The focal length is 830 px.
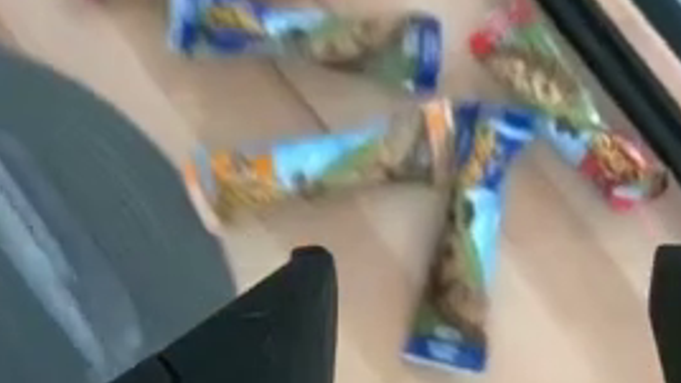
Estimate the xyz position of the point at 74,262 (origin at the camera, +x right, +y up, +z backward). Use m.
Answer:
(-0.128, -0.034, -0.423)

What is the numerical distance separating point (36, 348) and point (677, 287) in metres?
0.378

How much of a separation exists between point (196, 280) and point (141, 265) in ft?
0.093

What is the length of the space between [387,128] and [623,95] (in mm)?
125

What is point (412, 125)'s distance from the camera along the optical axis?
40.8cm

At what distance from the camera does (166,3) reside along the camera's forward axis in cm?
43.6

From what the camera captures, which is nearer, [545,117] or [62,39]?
[545,117]

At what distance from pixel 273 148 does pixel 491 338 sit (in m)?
0.144

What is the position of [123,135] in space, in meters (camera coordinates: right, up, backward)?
(-0.107, 0.029, -0.429)

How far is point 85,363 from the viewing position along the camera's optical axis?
41.8 cm

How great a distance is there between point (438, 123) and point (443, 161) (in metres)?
0.019

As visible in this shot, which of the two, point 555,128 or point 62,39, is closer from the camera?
point 555,128

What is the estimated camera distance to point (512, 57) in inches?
16.36

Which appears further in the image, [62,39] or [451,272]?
[62,39]

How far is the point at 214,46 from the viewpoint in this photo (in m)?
0.420

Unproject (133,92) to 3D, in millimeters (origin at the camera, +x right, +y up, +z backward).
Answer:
(-103, 51, -432)

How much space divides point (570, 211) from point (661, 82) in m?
0.082

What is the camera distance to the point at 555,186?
41.9 centimetres

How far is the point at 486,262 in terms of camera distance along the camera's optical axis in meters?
0.399

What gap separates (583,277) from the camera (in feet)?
1.360

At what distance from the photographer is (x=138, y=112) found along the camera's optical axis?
1.415 feet
